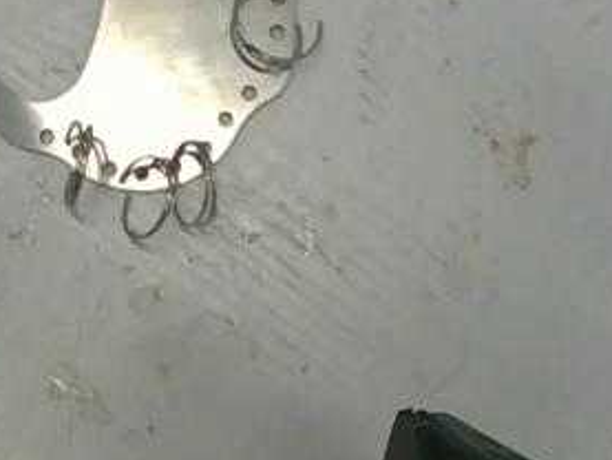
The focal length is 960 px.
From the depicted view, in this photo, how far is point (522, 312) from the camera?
269 millimetres

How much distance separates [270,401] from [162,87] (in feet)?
0.298

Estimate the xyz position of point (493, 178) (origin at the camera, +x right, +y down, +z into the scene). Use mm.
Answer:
(49, -14, 272)

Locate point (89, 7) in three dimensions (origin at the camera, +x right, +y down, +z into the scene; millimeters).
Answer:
(-61, -62, 266)

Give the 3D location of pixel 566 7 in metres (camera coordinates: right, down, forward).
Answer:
(0.069, -0.060, 0.279)

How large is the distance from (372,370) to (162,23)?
0.111 meters

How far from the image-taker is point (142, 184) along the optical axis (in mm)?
262

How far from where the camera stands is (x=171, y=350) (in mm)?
258

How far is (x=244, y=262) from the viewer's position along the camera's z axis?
10.35 inches

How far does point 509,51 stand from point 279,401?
114mm

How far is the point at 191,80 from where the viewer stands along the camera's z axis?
266 mm

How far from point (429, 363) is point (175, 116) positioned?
0.096 m

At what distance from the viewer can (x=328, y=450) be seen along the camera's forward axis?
0.853 ft

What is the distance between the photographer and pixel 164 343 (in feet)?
0.847

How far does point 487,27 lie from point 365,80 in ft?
0.118

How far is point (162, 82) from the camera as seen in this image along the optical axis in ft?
0.872

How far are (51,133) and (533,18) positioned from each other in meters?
0.135

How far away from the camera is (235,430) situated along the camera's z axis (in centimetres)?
25.8
